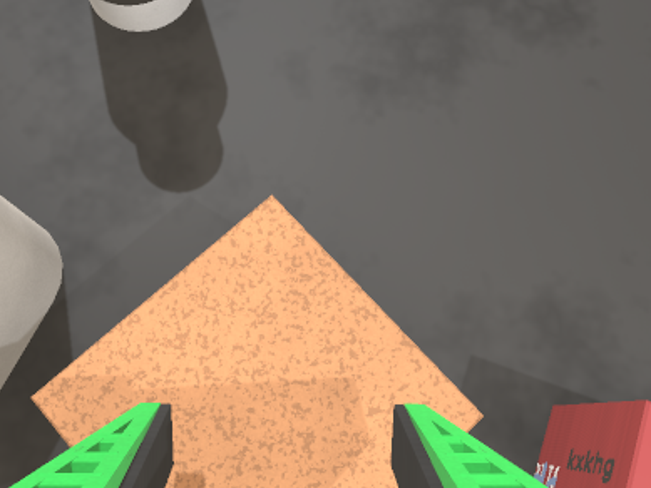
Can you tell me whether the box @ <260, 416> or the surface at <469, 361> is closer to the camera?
the box @ <260, 416>
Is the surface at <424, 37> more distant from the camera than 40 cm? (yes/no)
no
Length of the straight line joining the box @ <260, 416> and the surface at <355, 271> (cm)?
about 8.3 cm
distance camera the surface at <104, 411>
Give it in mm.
about 140 mm
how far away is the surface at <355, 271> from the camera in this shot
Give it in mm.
about 211 mm
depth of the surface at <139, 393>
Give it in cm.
about 14.1 cm
